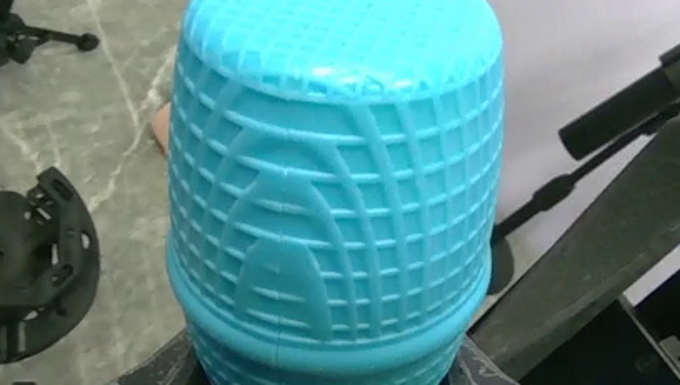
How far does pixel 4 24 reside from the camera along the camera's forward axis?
1.800ft

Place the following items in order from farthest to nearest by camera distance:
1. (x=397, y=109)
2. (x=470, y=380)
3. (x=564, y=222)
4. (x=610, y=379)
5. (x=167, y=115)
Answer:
(x=564, y=222) → (x=167, y=115) → (x=610, y=379) → (x=470, y=380) → (x=397, y=109)

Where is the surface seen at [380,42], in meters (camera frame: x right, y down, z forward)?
(0.004, -0.015, 0.074)

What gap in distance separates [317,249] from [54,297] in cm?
25.6

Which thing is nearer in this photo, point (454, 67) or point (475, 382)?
point (454, 67)

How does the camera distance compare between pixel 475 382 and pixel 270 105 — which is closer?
pixel 270 105

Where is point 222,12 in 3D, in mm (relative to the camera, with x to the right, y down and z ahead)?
(-12, -19, 78)

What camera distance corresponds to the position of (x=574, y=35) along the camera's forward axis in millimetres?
825

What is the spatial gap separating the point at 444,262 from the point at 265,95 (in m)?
0.03

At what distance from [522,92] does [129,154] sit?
0.49 metres

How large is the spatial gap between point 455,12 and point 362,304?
34mm

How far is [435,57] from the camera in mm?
73

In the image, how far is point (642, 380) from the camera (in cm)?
18.7

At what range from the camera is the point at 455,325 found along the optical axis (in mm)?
89

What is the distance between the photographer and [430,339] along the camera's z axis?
87 millimetres

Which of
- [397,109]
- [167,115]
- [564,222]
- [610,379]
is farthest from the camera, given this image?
[564,222]

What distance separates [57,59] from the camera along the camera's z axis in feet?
2.13

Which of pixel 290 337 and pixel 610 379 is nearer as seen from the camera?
pixel 290 337

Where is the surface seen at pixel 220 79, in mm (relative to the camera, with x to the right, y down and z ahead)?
(-12, -11, 74)

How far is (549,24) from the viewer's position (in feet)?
2.76

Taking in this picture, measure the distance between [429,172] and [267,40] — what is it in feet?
0.07

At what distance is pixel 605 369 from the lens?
0.19 metres

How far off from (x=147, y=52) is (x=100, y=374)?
1.096ft
